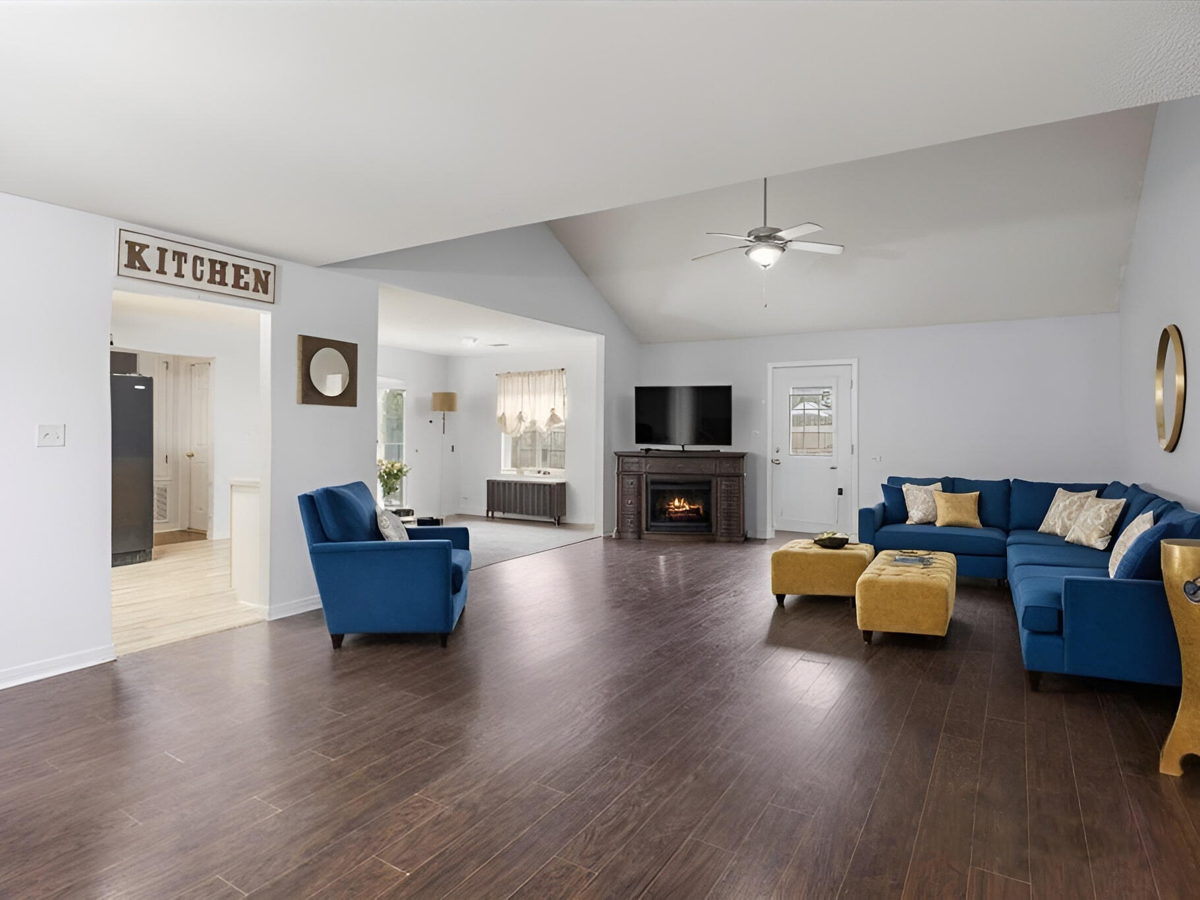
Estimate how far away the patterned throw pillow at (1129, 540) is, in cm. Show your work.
Edge pixels: (1153, 511), (1108, 570)
Physical size: about 40.9 cm
Size in the image = sqrt((1153 - 1108)^2 + (570 - 511)^2) = 74 px
Focal length: about 700 px
Distance from the camera = focal length * physical size / size in the image = 700 * 40.9 / 74 = 386.9 cm
